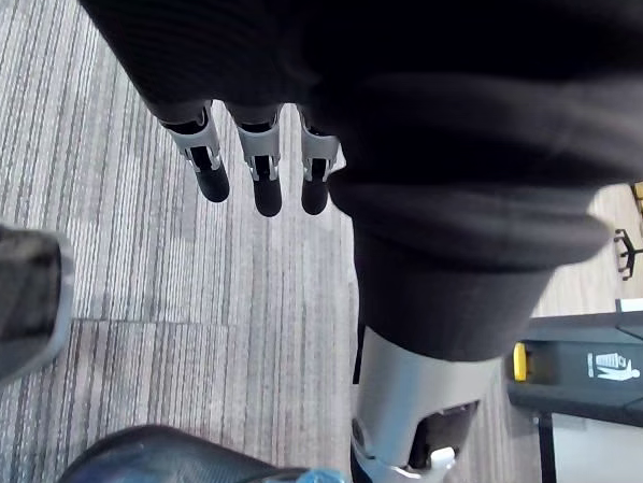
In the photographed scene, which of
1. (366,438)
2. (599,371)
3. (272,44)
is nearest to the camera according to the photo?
(272,44)

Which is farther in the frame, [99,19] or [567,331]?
[567,331]

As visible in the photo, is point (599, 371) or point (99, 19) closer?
point (99, 19)

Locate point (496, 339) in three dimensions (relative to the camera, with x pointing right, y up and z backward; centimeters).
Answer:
(4.2, -2.3, -7.6)

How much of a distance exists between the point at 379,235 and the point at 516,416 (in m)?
1.115

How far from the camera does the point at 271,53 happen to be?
0.067 meters

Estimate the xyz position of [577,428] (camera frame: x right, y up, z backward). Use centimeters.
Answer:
(89.0, -65.0, -107.5)

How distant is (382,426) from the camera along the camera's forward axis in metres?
0.086

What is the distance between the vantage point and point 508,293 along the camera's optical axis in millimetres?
69

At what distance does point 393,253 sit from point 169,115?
7.8 cm

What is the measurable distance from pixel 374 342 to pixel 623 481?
1.512 metres

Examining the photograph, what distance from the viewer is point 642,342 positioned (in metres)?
0.846

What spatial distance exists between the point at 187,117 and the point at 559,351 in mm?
1222

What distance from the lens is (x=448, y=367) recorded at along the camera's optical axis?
7.6 centimetres

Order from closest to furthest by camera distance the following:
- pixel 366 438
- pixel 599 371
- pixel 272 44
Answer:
pixel 272 44, pixel 366 438, pixel 599 371

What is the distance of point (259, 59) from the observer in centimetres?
6.9

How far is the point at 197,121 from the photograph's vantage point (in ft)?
0.394

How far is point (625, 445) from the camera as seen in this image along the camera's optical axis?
101.1 cm

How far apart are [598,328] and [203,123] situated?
1.213 metres

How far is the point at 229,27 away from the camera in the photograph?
0.209ft

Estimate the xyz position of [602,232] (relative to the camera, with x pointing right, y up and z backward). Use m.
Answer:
(0.058, 0.002, -0.066)
